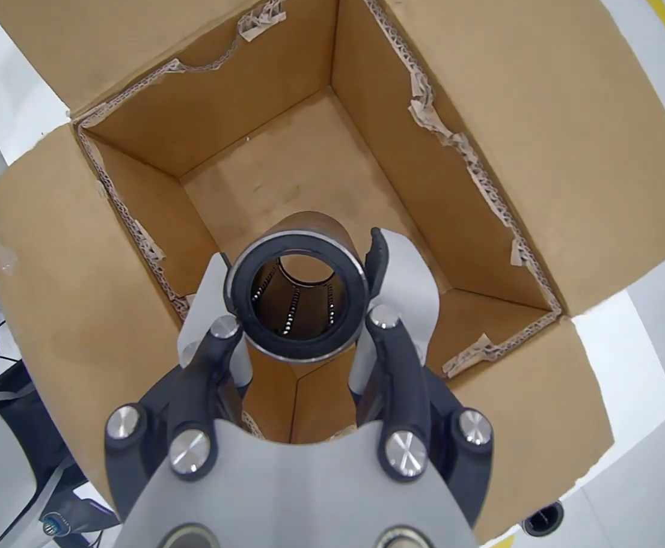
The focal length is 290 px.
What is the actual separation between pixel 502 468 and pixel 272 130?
385 millimetres

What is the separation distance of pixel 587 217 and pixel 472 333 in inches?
4.45

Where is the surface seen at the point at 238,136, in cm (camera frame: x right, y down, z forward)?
(-11.2, -16.2, 31.7)

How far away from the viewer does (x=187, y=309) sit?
19.9 centimetres

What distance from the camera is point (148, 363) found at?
18.6cm

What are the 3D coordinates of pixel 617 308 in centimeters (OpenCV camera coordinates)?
(37.1, 4.6, 37.2)

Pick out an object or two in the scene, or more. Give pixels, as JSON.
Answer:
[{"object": "hollow bearing", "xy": [299, 299]}]

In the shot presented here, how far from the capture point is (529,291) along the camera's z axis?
217mm

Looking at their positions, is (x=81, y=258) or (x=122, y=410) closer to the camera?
(x=122, y=410)

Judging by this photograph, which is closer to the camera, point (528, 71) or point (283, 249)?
point (283, 249)

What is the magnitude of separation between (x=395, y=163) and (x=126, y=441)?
0.304 meters

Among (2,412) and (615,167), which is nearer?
(615,167)

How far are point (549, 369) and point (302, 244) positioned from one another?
210 millimetres

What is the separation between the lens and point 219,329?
84mm

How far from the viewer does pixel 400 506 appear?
5.5 centimetres

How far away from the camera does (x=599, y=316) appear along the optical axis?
0.372 m

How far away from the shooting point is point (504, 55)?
176mm

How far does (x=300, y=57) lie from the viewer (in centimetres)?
25.0
